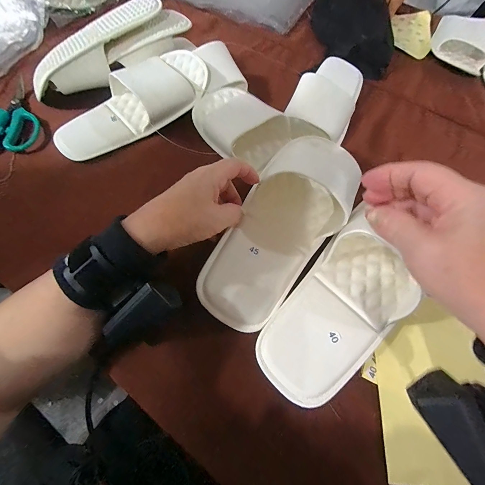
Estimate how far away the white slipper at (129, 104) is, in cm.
37.3
